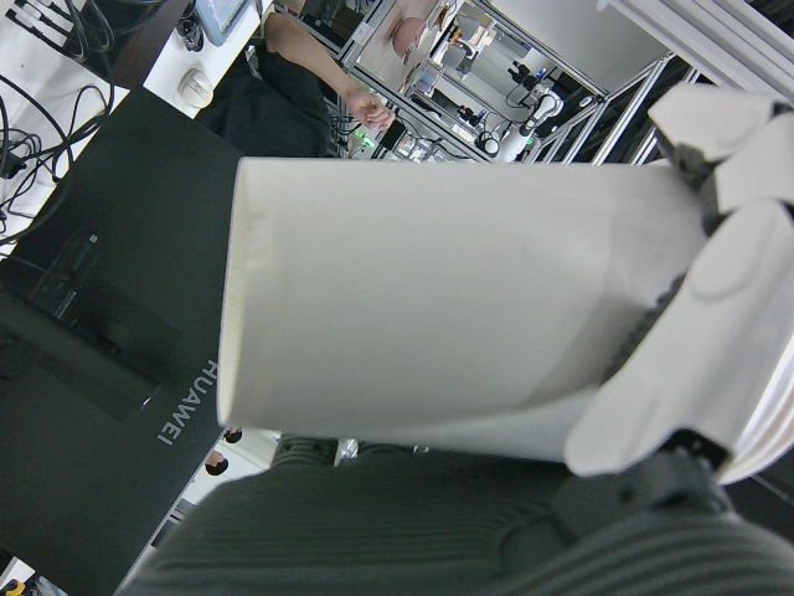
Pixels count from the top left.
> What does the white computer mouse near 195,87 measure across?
7.0 cm
